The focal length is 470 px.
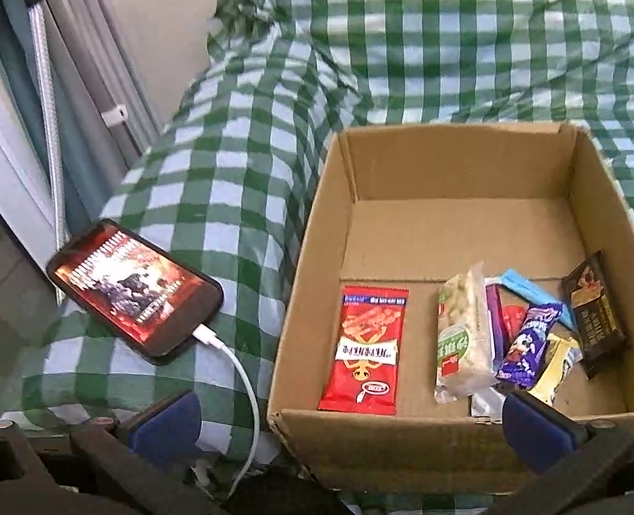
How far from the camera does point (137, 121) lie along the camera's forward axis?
995 millimetres

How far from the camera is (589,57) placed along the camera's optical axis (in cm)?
61.3

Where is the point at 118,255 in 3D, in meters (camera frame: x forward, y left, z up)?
(0.358, 0.163, 0.003)

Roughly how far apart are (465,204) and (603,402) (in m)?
0.286

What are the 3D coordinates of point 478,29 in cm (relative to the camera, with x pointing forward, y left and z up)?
(65.4, -25.3, 37.4)

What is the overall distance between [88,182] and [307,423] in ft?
2.510

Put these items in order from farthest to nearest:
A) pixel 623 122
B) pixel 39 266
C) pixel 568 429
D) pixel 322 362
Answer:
pixel 39 266 → pixel 623 122 → pixel 322 362 → pixel 568 429

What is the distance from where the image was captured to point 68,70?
735 mm

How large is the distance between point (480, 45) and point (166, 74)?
2.378 ft

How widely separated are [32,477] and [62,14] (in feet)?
2.709

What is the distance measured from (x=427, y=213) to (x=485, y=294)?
0.526 ft

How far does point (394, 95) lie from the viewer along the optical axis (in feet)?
2.457

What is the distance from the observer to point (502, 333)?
0.391 m

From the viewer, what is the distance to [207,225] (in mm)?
398

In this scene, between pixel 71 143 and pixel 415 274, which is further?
pixel 71 143

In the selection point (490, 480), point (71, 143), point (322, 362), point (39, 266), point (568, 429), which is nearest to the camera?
point (568, 429)

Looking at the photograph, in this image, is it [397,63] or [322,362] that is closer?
[322,362]

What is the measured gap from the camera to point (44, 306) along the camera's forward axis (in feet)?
3.820

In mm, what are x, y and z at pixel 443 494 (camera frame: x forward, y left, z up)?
(338, -102, -196)

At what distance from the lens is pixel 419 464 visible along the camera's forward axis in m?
0.300

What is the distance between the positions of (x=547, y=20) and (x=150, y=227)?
0.667 metres

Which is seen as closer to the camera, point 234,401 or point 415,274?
point 234,401

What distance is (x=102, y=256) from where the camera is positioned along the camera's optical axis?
0.359 m
